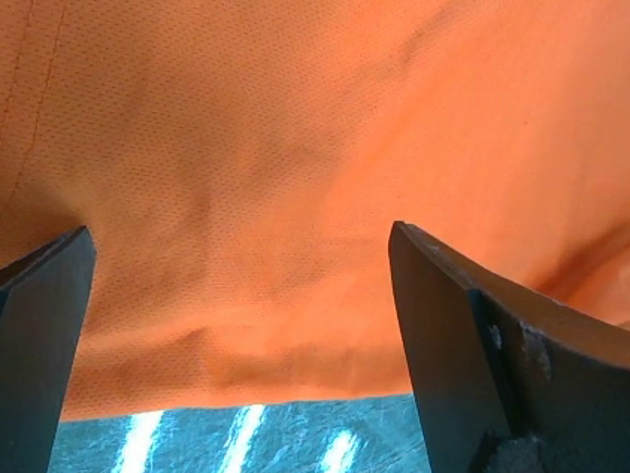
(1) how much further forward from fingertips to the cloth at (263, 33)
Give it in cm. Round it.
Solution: 5 cm
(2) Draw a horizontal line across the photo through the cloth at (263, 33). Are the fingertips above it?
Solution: no
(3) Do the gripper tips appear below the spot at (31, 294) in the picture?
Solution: no
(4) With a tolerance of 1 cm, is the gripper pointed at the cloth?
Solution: no
